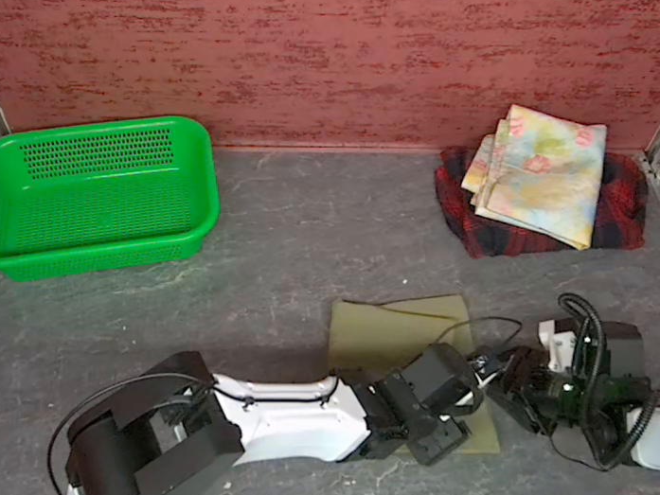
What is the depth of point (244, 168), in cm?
121.9
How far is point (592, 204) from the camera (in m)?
1.068
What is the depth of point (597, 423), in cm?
72.3
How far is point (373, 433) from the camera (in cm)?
63.9
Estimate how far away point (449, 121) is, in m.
1.221
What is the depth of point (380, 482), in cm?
86.6
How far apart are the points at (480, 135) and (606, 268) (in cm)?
30.7
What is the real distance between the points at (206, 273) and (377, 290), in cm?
26.8
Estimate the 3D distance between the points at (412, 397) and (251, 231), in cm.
50.4
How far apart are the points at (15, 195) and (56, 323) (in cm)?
26.4
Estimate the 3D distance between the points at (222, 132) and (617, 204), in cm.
68.8
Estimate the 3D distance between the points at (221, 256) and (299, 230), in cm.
13.7
